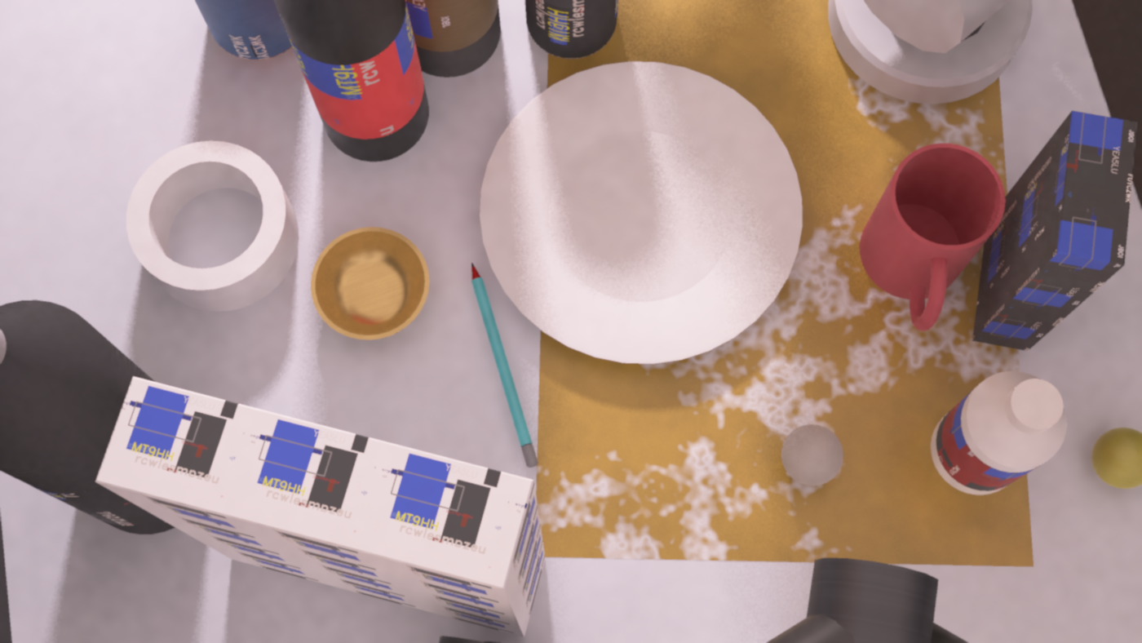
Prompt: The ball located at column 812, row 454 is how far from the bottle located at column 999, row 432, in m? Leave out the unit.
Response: 0.121

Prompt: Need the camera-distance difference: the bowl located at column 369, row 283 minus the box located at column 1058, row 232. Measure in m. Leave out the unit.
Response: 0.177

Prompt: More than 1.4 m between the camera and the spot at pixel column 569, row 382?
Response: No

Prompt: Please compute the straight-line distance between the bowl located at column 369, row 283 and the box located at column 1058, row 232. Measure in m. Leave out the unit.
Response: 0.449

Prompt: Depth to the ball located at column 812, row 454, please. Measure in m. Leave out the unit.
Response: 0.924

